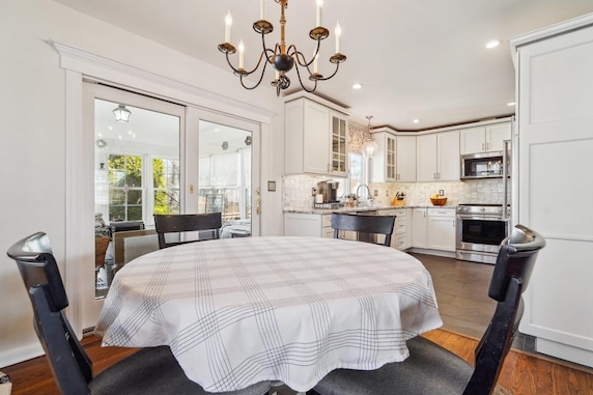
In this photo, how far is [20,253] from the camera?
59cm

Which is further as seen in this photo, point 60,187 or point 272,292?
point 60,187

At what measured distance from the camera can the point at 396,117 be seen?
487 cm

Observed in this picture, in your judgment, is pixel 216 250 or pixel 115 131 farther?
pixel 115 131

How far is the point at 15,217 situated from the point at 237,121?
6.87 ft

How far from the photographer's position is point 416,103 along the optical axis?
4104 mm

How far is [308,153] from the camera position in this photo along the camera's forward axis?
3.55 m

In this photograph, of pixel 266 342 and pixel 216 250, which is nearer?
pixel 266 342

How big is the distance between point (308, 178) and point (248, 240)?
8.35 feet

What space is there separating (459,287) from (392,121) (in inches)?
123

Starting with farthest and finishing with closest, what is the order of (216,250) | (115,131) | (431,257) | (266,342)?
(431,257)
(115,131)
(216,250)
(266,342)

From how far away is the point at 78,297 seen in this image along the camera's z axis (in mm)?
2066

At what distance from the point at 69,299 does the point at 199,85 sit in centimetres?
213

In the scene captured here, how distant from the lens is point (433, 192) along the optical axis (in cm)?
577

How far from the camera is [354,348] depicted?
0.71 m

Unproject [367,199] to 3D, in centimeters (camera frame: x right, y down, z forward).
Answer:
(134, 4, 522)

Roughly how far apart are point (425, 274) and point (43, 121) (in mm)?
2526

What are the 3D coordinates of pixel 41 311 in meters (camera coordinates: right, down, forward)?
(-0.50, 0.22, 0.54)

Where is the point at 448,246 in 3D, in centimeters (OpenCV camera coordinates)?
(273, 88, 498)

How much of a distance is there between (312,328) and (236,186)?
274cm

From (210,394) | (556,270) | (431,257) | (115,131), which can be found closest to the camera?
(210,394)

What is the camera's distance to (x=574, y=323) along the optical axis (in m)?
1.76

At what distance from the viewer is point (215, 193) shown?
3.03 m
